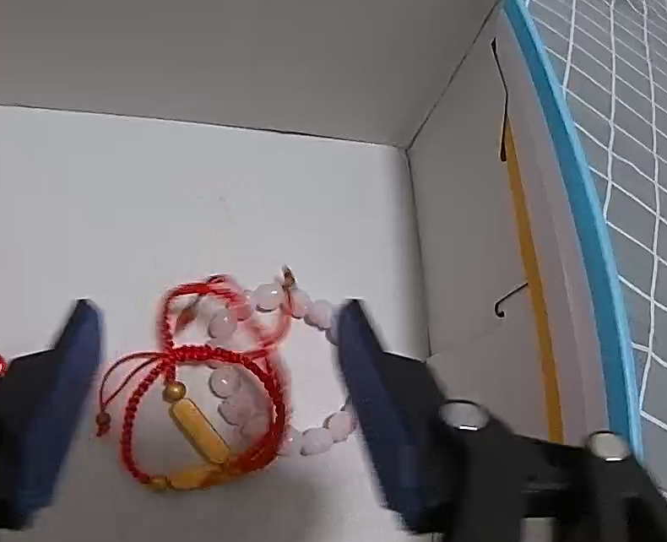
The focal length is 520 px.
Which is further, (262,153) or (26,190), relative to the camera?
(262,153)

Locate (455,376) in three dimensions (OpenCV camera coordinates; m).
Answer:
(0.051, 0.044, 0.208)

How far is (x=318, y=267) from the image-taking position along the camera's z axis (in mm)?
234

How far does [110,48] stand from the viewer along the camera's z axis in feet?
0.626

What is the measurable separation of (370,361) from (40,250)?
0.544 ft

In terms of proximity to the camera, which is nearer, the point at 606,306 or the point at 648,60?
the point at 606,306

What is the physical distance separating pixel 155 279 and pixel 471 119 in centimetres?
14.9

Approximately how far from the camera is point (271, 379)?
0.202 m

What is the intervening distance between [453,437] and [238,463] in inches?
4.93

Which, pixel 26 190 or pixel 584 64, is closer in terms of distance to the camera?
pixel 26 190

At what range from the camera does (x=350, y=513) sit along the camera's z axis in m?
0.199

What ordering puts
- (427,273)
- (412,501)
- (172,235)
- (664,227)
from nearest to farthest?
(412,501) < (172,235) < (427,273) < (664,227)

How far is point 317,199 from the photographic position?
0.811ft

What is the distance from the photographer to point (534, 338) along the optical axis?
6.27 inches

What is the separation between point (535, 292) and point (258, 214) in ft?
0.425

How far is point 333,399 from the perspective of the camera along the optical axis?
21.4 centimetres

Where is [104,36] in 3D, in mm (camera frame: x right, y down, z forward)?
(-93, -97, 184)

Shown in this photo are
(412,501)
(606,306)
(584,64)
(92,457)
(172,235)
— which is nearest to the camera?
(412,501)

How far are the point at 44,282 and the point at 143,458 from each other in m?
0.085

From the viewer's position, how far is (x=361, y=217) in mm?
250

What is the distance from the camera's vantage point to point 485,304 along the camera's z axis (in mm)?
191

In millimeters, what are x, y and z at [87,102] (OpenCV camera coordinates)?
(-118, -80, 220)

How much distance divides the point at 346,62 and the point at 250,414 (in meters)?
0.152
